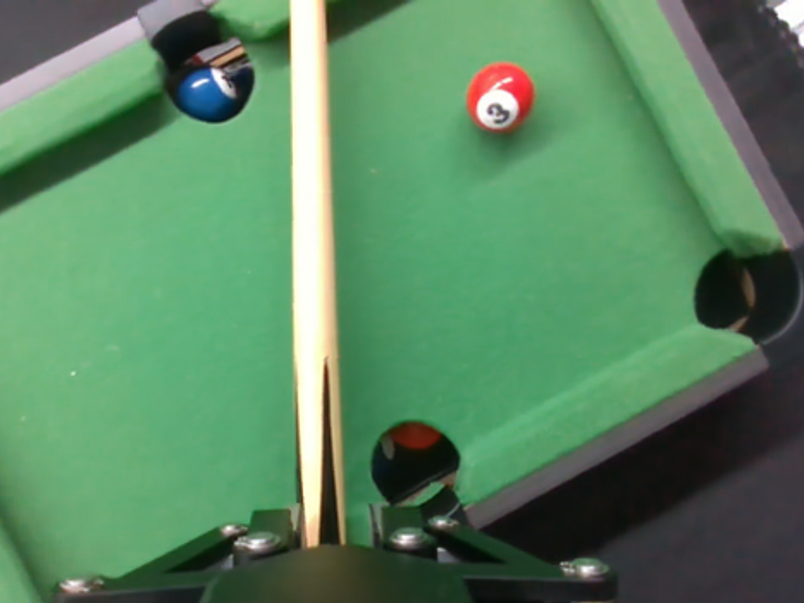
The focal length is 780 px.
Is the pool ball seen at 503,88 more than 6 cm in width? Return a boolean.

False

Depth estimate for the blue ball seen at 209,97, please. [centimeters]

30.8 cm

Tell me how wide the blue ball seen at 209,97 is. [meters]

0.023 m

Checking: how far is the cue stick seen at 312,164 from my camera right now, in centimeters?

28.0 cm

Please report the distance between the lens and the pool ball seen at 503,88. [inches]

11.3 in

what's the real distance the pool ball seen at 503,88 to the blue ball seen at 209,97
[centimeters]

11.4 cm

